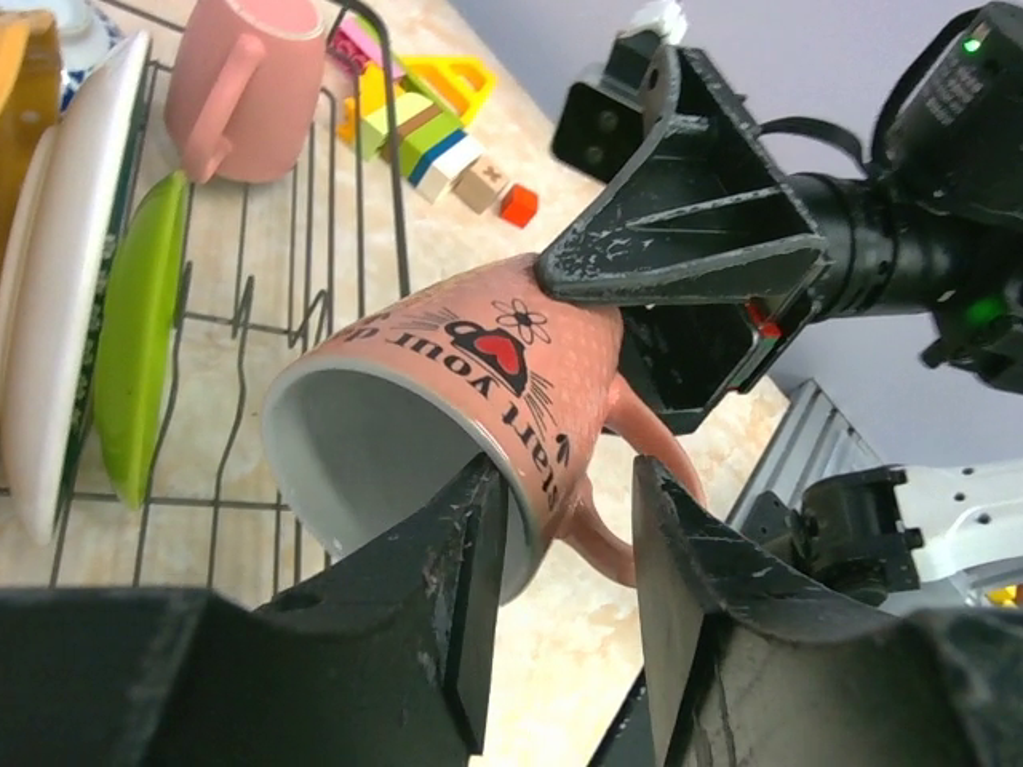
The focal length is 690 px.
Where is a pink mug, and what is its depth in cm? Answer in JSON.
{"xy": [250, 64], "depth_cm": 37.2}
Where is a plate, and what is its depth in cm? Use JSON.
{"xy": [80, 182], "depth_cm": 19.5}
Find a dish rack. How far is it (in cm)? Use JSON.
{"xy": [296, 240], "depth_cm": 47.4}
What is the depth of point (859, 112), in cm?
64.8
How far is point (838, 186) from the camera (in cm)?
25.5
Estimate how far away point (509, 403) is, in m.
0.137
